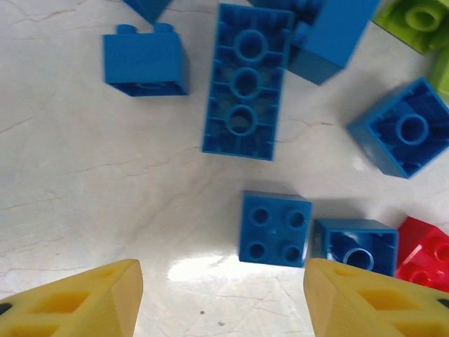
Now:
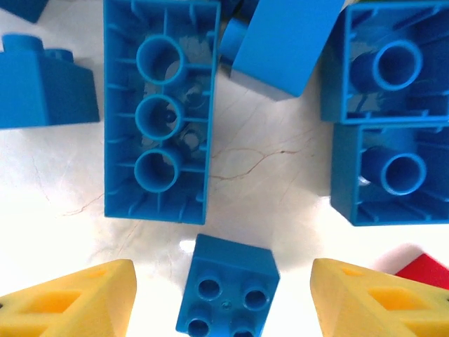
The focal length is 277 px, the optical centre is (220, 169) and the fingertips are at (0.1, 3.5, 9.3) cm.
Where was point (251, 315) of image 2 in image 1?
[294, 235]
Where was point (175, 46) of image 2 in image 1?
[262, 37]
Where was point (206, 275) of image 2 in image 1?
[258, 205]
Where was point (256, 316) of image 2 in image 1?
[298, 235]
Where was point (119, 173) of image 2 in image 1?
[212, 123]
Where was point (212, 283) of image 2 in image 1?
[262, 213]
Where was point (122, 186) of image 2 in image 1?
[212, 134]
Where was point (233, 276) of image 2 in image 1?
[278, 206]
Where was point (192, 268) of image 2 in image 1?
[247, 203]
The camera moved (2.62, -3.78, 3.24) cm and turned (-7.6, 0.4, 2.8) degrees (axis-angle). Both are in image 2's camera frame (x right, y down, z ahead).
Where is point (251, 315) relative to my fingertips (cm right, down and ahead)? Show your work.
In image 1: (294, 235)
Lens distortion: small
Corrected for the turn = (294, 235) rotated by (7.6, -0.4, -2.8) degrees = (293, 194)
Parallax in y = 194 - 315 = -121 px
Pixels from centre = 194 - 169 = 25 px
Depth = (focal length * move down - pixels from centre * move ahead) / parallax = (277 * (-3.78) - 25 * 3.24) / (-121) = (-1047.06 - 81) / (-121) = -1128.06 / (-121) = 9.3 cm
Right of the camera = (x - centre x) * depth / focal length = (251 - 220) * 9.3 / 277 = 1.0 cm
Down from the camera = (y - centre y) * depth / focal length = (315 - 169) * 9.3 / 277 = 4.9 cm
Offset = (right, down, depth) - fingertips = (1.0, 4.9, 9.3) - (0.1, 3.5, 9.3) = (0.9, 1.4, 0.0) cm
Would the fingertips close on that exact spot? maybe
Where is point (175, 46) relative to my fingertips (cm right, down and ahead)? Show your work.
In image 1: (262, 37)
Lens distortion: small
Corrected for the turn = (262, 37) rotated by (7.6, -0.4, -2.8) degrees = (255, -13)
Parallax in x = 255 - 175 = 80 px
Pixels from centre = 255 - 220 = 35 px
Depth = (focal length * move right - pixels from centre * move ahead) / parallax = (277 * 2.62 - 35 * 3.24) / 80 = (725.74 - 113.4) / 80 = 612.34 / 80 = 7.7 cm
Right of the camera = (x - centre x) * depth / focal length = (175 - 220) * 7.7 / 277 = -1.3 cm
Down from the camera = (y - centre y) * depth / focal length = (46 - 169) * 7.7 / 277 = -3.4 cm
Offset = (right, down, depth) - fingertips = (-1.3, -3.4, 7.7) - (0.1, 3.5, 9.3) = (-1.4, -6.9, -1.6) cm
Would the fingertips close on that exact spot? no
